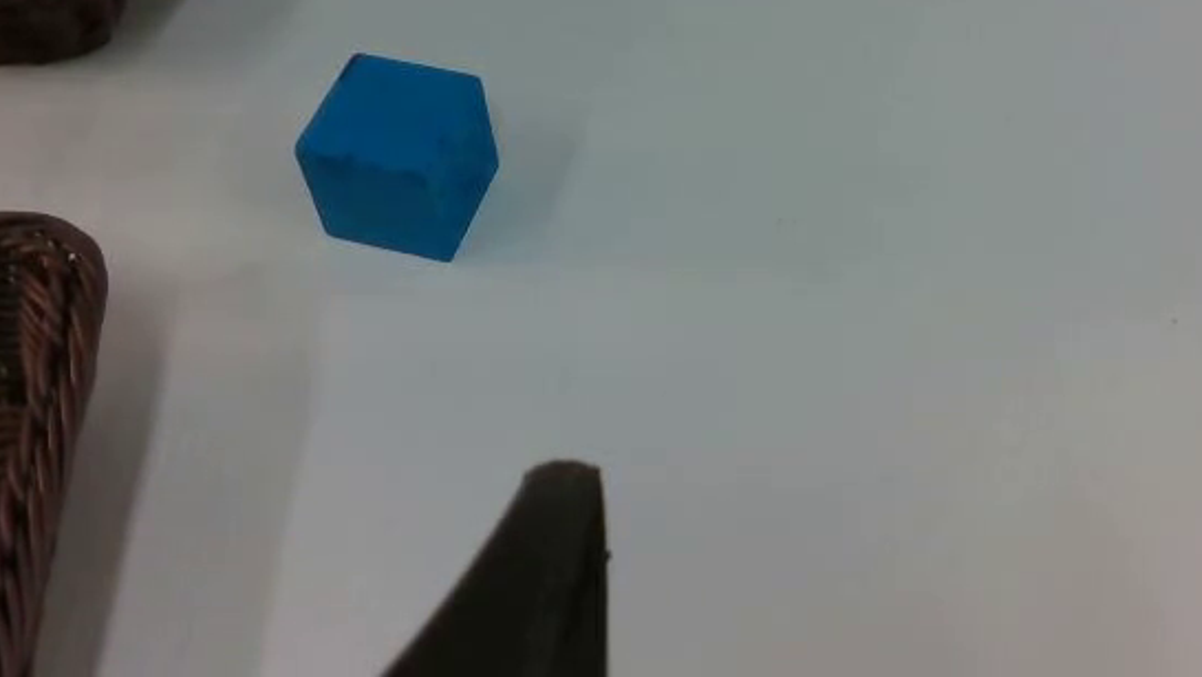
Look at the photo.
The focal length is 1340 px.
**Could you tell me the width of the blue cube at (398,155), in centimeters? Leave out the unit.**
7.2

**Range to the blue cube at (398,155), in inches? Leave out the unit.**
17.7

